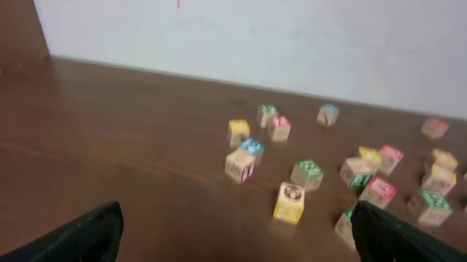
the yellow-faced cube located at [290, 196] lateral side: right
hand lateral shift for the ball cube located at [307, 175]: right: 9.5cm
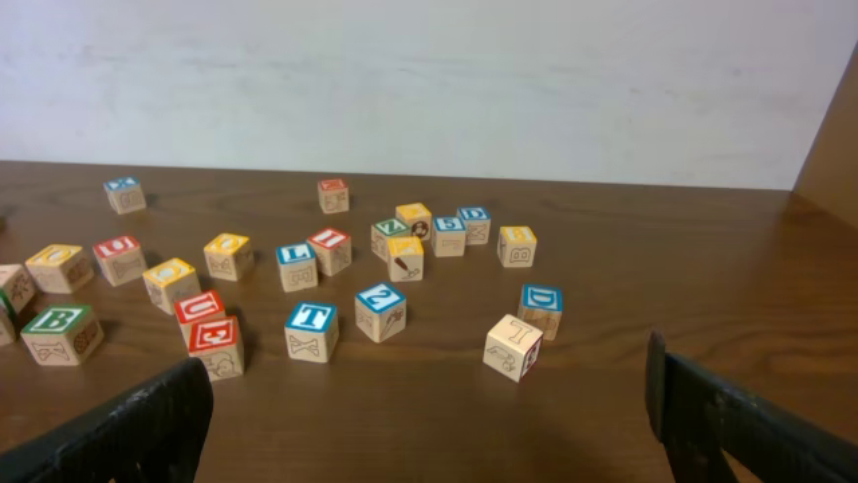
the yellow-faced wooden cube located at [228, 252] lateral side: left
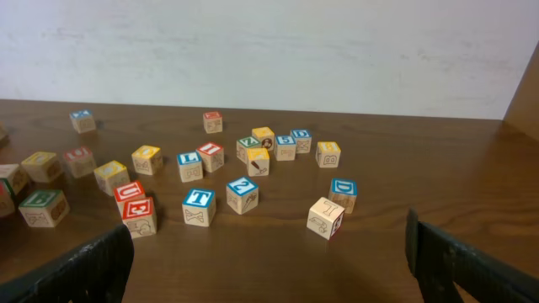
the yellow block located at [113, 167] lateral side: left
